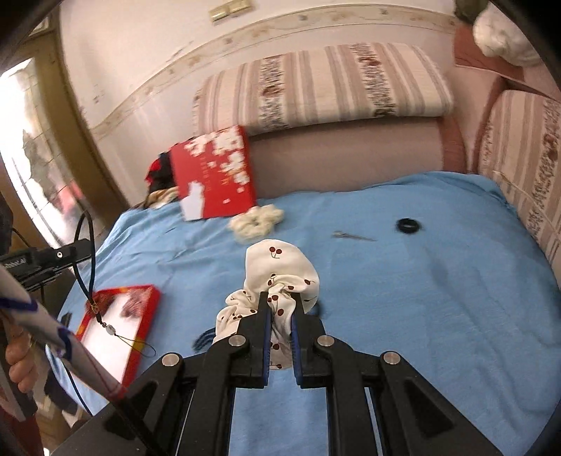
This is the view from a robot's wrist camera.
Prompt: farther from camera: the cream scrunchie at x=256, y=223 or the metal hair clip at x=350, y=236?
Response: The cream scrunchie is more distant.

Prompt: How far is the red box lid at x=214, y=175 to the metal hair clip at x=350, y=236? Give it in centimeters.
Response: 38 cm

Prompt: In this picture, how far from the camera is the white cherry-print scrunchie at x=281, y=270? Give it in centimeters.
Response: Looks like 13 cm.

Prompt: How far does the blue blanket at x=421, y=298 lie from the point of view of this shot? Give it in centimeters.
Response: I'd say 26 cm.

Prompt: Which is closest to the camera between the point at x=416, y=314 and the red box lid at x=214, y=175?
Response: The point at x=416, y=314 is the nearer one.

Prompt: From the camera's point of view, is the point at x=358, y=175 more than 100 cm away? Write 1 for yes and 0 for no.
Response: 0

